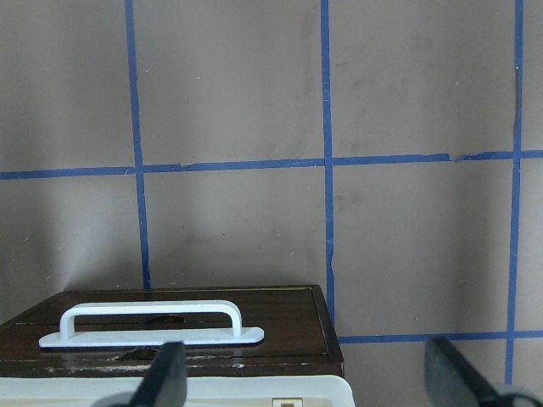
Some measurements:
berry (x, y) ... No berry in this image.
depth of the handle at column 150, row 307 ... 14.6 in.
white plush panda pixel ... White plush panda not found.
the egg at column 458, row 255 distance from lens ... Not in the image.
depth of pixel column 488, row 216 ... 20.0 in.
